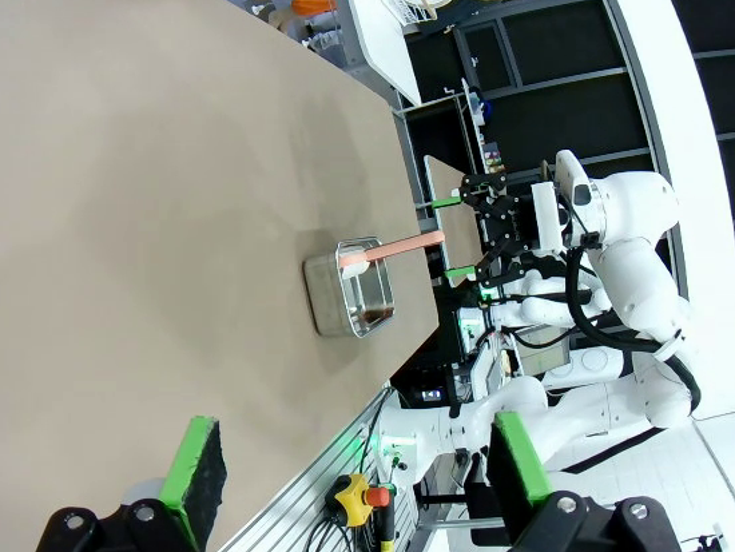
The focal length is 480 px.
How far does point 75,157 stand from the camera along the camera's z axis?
0.313m

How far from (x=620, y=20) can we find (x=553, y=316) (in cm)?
363.8

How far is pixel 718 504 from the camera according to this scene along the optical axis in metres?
2.524

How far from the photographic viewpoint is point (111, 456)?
295 millimetres

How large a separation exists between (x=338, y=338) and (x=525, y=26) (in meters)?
4.653

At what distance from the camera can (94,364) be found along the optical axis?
0.990ft

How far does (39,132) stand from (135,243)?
0.396 feet

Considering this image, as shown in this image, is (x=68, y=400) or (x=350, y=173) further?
(x=350, y=173)

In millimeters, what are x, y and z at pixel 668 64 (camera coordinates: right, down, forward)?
(2904, -2044, 3731)

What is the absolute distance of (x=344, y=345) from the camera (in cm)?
69.2

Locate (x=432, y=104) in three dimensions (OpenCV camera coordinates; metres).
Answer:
(0.619, -1.618, 4.383)

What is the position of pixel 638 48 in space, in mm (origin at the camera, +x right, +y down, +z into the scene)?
(2604, -2189, 3803)

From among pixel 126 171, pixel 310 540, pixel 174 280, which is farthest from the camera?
pixel 310 540

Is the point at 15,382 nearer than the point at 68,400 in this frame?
Yes

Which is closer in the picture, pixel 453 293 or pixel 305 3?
pixel 453 293

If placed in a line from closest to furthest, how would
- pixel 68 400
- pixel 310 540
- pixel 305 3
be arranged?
pixel 68 400 < pixel 310 540 < pixel 305 3

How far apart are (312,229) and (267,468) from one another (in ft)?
1.087

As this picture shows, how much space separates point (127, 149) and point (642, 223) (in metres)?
0.606

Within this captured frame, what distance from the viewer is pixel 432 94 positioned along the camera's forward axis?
4503 mm

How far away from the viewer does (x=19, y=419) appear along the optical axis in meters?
0.235

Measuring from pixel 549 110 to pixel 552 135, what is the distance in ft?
0.829

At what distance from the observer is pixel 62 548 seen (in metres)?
0.074

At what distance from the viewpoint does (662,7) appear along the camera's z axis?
3628 mm
